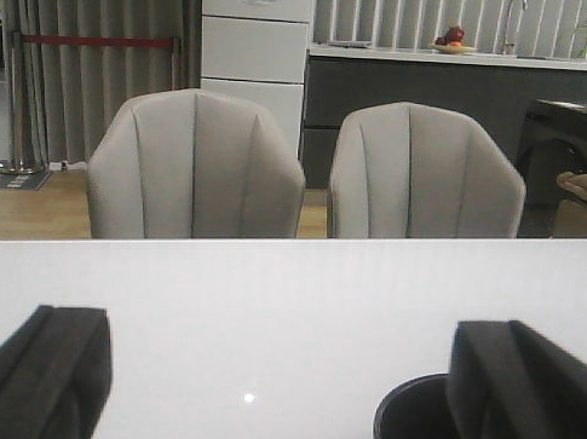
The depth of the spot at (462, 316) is 76 centimeters.
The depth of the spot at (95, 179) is 126 centimeters.
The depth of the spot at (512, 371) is 11 centimeters.
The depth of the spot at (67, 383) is 7 centimeters.
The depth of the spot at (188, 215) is 142 centimeters.
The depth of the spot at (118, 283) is 78 centimeters.
